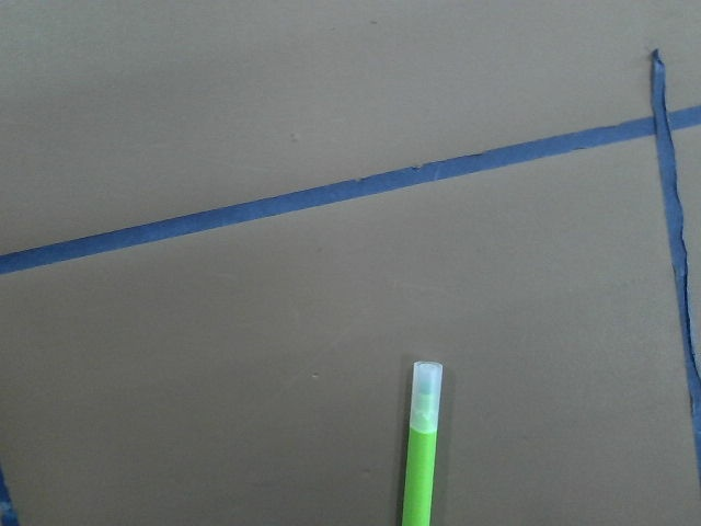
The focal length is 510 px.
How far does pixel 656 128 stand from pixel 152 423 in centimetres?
32.4

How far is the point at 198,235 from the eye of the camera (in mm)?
277

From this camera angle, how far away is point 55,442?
0.287 metres

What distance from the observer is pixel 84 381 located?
0.284 m

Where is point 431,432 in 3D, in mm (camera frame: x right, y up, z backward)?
(44, -92, -281)

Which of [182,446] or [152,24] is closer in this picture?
[152,24]

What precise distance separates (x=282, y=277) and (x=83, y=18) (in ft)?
0.559

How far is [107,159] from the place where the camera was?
0.272 meters

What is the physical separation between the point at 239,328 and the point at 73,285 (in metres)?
0.092

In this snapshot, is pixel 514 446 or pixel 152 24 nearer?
pixel 152 24

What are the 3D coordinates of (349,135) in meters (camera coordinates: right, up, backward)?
(-0.001, 0.070, -0.274)

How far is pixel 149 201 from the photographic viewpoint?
0.275 metres

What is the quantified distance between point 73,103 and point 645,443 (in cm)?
37.2

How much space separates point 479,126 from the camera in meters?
0.275

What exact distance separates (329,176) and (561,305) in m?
0.148

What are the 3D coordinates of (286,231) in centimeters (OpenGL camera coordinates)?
(-3.5, 1.9, -27.8)

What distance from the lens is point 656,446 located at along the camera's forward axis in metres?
0.297

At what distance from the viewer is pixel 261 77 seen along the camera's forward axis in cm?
27.0

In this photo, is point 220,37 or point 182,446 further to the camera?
point 182,446

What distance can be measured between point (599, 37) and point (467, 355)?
0.186 m

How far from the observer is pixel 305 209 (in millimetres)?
278
